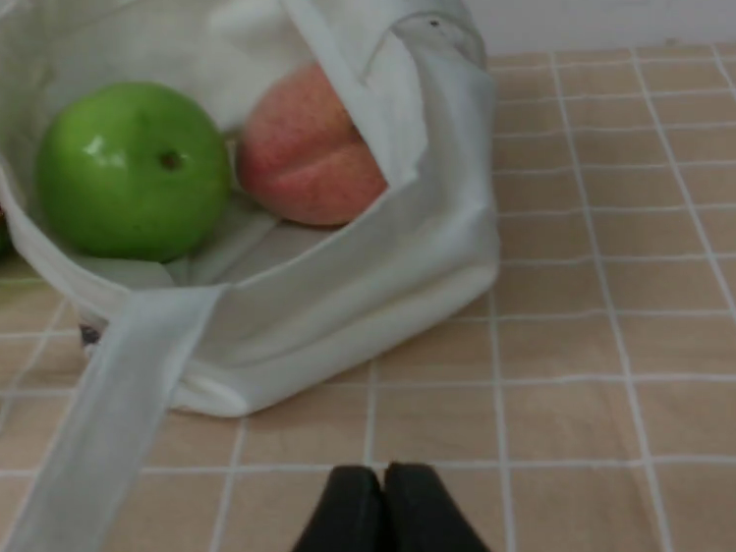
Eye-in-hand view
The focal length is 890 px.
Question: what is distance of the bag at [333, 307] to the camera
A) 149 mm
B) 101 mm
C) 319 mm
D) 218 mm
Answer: C

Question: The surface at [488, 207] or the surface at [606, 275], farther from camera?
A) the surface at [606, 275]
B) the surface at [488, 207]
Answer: A

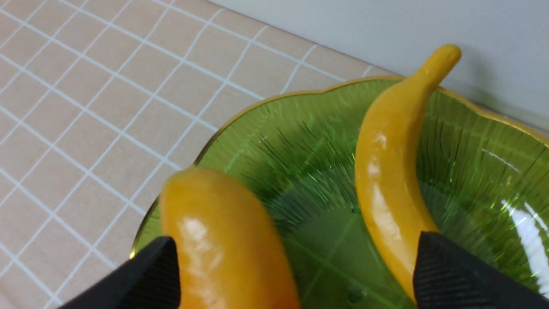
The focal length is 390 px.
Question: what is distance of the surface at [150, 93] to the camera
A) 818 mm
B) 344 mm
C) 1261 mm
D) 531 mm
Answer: B

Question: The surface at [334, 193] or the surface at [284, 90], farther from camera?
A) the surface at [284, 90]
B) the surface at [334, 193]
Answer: A

